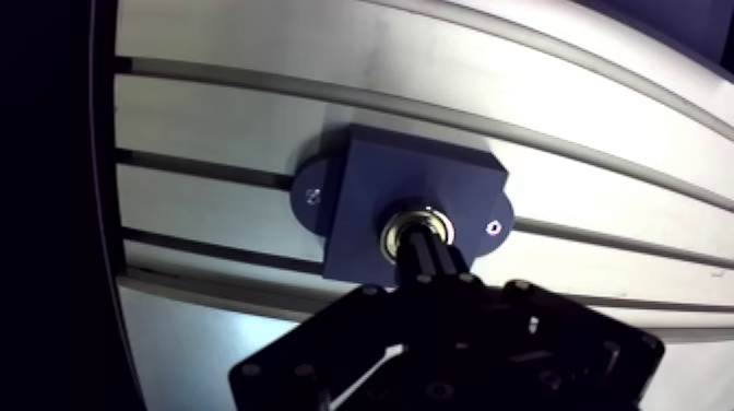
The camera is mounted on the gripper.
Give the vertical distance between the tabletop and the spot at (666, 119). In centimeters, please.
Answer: 0.0
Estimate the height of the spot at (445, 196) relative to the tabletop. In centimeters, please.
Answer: 2.3
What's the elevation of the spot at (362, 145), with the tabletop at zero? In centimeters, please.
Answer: 2.4
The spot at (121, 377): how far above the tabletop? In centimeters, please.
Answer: 1.7
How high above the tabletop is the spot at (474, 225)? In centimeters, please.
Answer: 2.4
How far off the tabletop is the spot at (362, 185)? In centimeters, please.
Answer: 2.4
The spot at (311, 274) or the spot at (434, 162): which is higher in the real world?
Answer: spot at (434, 162)
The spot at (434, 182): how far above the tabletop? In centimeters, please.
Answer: 2.3
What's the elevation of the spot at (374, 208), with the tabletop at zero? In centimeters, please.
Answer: 2.4
